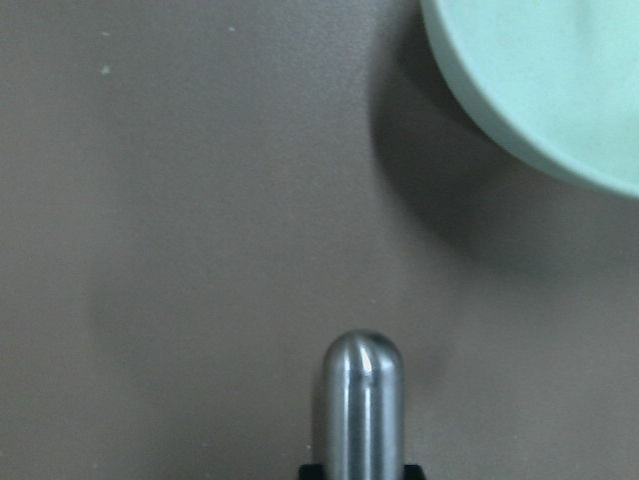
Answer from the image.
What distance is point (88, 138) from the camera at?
It's roughly 16.4 centimeters from the lens.

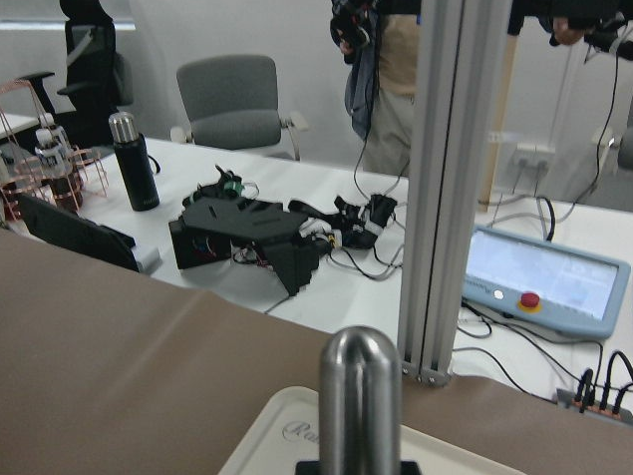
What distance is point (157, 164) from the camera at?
It's roughly 122.0 centimeters from the lens.

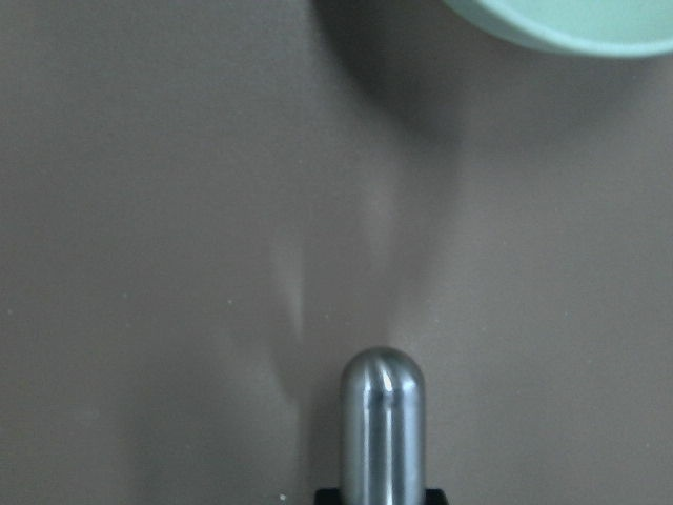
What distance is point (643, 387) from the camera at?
It's roughly 20.7 centimeters from the lens.

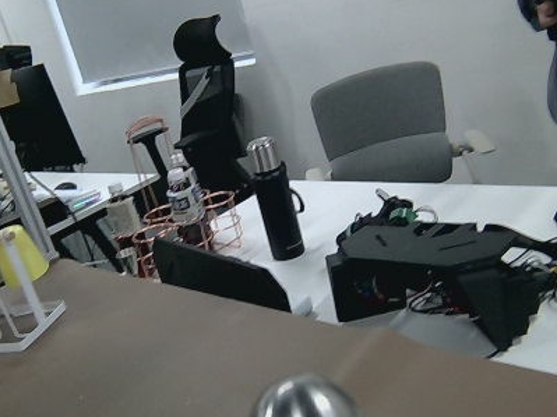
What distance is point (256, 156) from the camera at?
It's roughly 124.8 centimeters from the lens.

